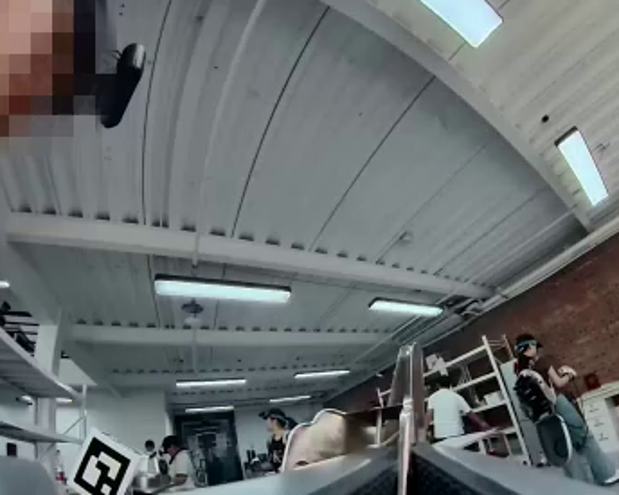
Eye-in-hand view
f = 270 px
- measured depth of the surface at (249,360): 507 cm.
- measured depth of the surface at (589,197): 167 cm.
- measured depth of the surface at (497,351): 337 cm.
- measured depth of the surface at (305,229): 254 cm.
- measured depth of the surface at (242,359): 493 cm.
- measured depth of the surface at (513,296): 321 cm.
